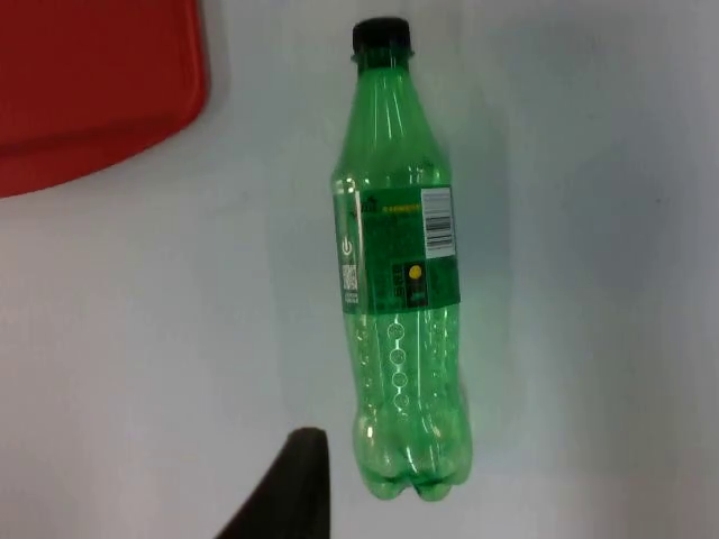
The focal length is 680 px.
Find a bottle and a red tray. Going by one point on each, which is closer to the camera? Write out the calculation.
Bottle: pixel (390, 179), depth ≈ 31.9 cm
Red tray: pixel (103, 75), depth ≈ 40.5 cm
Comparison: 31.9 < 40.5
Answer: bottle
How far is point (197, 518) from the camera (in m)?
0.425
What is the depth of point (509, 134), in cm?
36.3
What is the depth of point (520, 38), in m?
0.358
